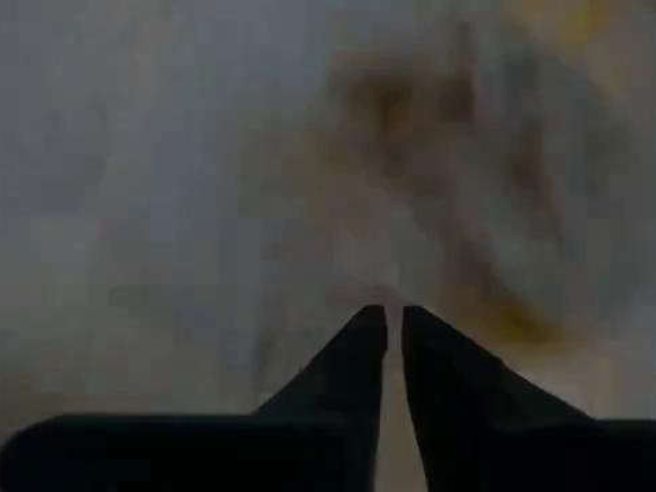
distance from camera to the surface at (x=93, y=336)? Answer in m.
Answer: 0.104m
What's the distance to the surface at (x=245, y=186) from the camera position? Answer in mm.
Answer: 131mm
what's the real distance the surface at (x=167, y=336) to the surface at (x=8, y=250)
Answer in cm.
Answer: 3.9cm
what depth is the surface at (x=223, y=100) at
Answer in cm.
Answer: 13.5cm
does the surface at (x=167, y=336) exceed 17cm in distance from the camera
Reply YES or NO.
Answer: NO
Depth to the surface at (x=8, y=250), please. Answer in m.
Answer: 0.101m
